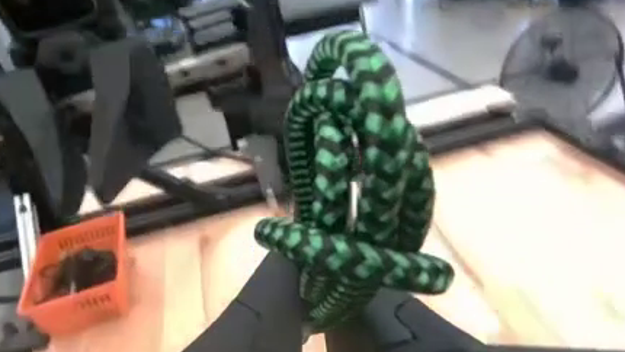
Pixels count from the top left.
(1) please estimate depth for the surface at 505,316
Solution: 17.7 in
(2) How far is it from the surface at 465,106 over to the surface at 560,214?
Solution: 11.3 in
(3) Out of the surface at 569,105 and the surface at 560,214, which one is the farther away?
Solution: the surface at 569,105
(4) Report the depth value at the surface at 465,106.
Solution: 31.5 in
